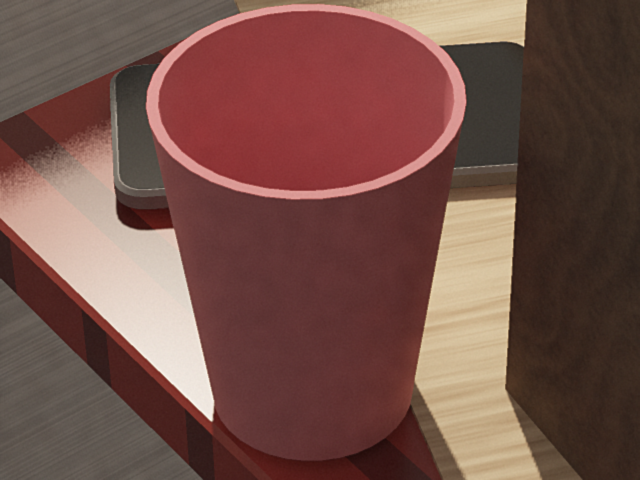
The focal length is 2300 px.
the cup at (308, 262) camera range	0.587 m
farther target (the spot at (478, 98), the spot at (23, 424))	the spot at (23, 424)
the spot at (343, 130) / the spot at (243, 320) distance	0.070 m
the spot at (440, 297) depth (from camera)	0.699 m
